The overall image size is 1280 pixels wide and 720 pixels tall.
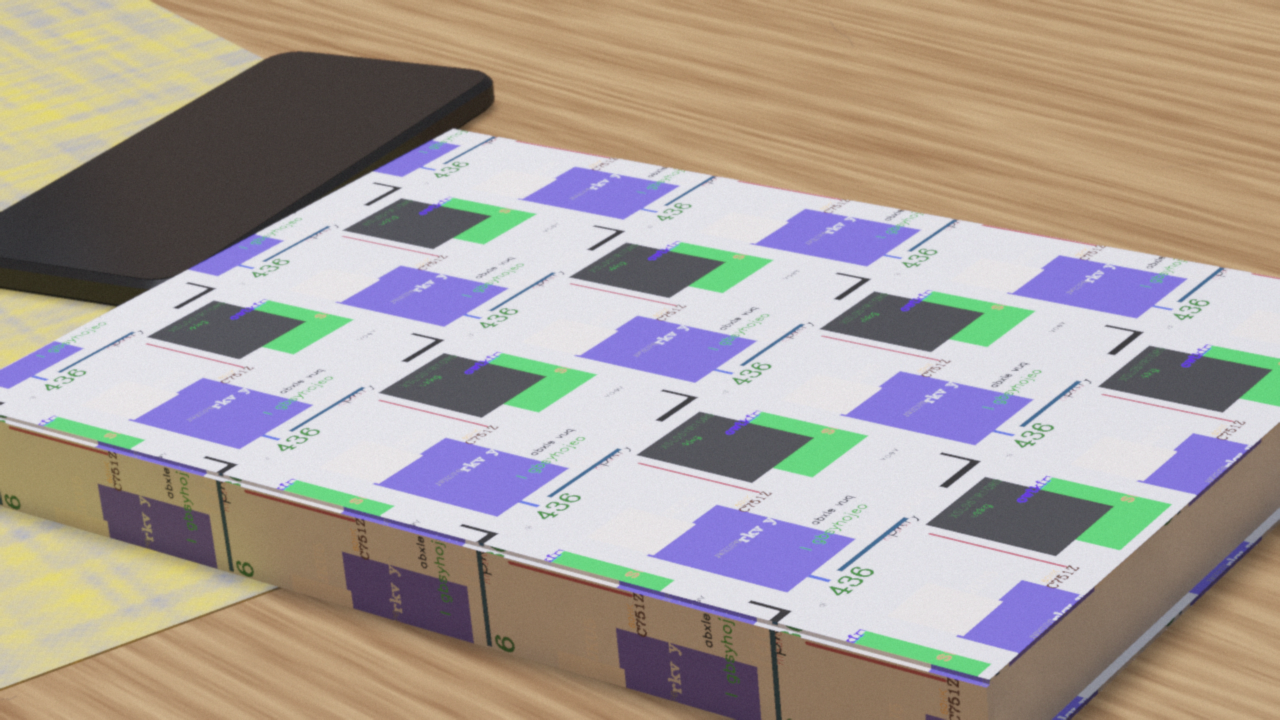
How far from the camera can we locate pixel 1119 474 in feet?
1.999

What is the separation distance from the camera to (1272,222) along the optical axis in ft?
2.519

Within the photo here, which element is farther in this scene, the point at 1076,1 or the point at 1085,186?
the point at 1076,1

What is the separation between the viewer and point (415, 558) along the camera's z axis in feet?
2.023

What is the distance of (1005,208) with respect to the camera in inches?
31.07

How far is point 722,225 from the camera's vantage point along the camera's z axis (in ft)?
2.414

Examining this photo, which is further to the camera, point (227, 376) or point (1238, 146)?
point (1238, 146)

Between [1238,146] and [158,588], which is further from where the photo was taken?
[1238,146]

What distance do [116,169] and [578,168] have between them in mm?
134

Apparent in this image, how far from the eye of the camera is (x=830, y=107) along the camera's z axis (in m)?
0.862

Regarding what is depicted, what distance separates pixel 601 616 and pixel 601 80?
326mm

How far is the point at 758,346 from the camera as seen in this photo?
67.5 centimetres

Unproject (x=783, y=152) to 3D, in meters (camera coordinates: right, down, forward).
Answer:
(0.036, -0.052, 0.835)

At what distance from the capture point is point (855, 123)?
0.850m

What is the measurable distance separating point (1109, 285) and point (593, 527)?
0.461 feet

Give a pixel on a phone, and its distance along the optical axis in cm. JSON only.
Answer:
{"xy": [227, 170], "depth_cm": 83.2}

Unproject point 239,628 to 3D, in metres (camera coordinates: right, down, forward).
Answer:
(-0.076, 0.051, 0.630)

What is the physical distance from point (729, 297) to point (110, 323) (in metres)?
0.134
